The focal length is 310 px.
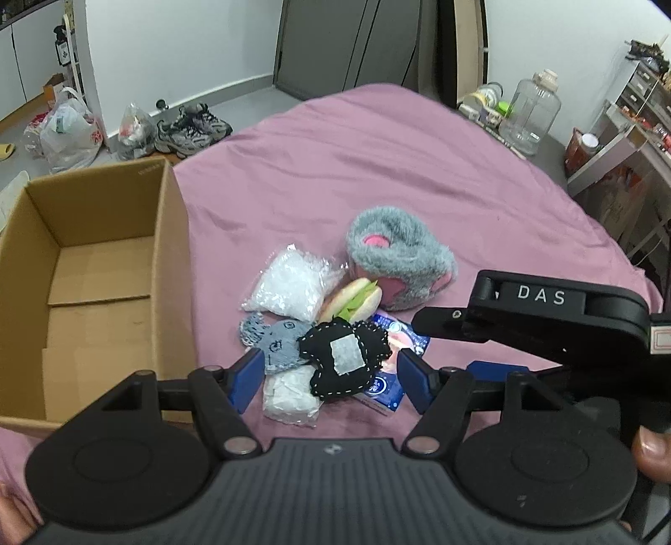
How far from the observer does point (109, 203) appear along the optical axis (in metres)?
0.217

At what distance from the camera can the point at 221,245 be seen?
28.8 centimetres

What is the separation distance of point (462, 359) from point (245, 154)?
12.96 inches

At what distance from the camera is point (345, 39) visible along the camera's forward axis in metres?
1.016

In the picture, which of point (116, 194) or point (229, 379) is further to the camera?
point (116, 194)

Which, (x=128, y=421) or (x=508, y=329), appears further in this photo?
(x=508, y=329)

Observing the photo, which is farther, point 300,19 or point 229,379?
point 300,19

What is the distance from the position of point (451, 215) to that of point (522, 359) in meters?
0.190

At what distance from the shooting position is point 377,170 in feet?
1.225

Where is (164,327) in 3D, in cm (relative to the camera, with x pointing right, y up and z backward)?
(-9.5, -2.7, -15.8)

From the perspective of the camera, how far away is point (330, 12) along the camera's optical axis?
0.953 metres

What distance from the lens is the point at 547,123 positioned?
526 millimetres

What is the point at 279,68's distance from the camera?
51.80 inches

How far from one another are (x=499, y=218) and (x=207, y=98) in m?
1.325

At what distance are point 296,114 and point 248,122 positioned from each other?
0.912 meters

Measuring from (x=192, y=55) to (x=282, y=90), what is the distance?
55.2cm

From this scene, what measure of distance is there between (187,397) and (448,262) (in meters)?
0.221

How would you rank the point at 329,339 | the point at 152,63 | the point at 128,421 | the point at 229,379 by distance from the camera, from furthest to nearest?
1. the point at 152,63
2. the point at 329,339
3. the point at 229,379
4. the point at 128,421

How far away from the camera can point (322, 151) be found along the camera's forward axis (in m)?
0.371

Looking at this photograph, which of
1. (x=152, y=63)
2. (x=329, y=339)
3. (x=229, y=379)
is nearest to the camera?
(x=229, y=379)

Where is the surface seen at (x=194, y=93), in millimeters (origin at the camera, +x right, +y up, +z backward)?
(-601, 820, -1096)

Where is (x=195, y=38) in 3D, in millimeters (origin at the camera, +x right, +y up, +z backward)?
(-545, 963, -876)

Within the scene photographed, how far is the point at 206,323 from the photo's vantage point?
244mm
